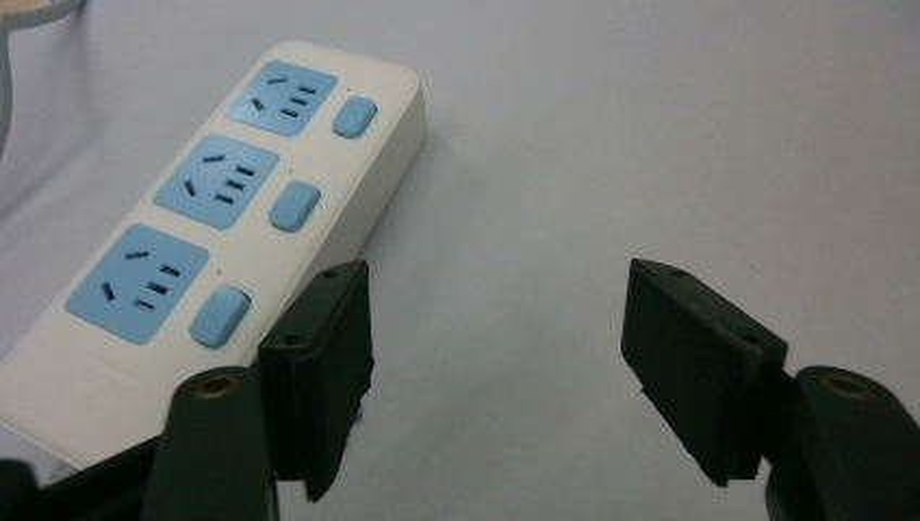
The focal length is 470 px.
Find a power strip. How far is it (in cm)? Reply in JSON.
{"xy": [226, 207], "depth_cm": 15.9}
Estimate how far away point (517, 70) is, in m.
0.223
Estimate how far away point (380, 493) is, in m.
0.143
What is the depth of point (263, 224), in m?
0.156
